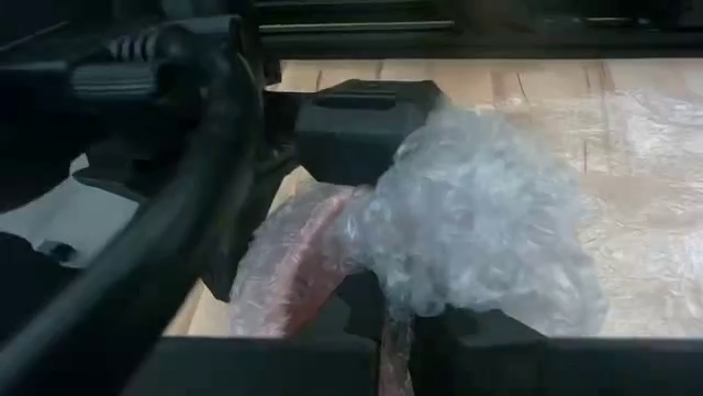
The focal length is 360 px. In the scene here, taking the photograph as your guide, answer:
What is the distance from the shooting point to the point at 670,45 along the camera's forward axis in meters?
0.26

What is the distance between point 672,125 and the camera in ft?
0.77

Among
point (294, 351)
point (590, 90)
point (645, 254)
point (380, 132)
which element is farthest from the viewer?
point (590, 90)

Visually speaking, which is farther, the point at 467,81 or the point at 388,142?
the point at 467,81

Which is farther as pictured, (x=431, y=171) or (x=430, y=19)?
(x=430, y=19)

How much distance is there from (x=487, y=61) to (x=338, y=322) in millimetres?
288

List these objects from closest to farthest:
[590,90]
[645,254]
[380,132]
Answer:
[380,132]
[645,254]
[590,90]

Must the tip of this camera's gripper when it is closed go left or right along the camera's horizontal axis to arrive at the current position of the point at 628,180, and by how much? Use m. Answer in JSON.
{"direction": "right", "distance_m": 0.161}

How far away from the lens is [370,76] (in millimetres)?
296

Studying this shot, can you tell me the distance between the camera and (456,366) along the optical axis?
0.188 ft

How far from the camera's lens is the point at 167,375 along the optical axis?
0.04m

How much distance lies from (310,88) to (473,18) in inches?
5.69

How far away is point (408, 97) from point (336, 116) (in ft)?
0.07

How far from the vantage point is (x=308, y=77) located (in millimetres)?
306

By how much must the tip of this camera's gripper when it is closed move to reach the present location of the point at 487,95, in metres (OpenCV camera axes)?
(0.093, -0.098, 0.162)

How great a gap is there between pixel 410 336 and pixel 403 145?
4.7 centimetres

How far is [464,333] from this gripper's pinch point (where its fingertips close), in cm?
5.2

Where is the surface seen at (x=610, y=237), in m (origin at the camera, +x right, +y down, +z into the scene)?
(0.147, 0.021, 0.202)

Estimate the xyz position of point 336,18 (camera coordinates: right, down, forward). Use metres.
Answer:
(-0.013, -0.159, 0.312)

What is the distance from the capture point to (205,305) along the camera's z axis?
0.686 feet

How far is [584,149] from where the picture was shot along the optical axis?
235 mm

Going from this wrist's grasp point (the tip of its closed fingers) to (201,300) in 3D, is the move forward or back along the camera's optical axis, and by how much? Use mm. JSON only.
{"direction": "forward", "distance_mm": 102}

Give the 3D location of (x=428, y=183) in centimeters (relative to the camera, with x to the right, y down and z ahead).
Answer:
(2.0, -0.4, 9.4)

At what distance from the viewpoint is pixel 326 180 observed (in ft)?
0.34

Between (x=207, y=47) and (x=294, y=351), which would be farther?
(x=207, y=47)

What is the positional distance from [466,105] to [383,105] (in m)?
0.19
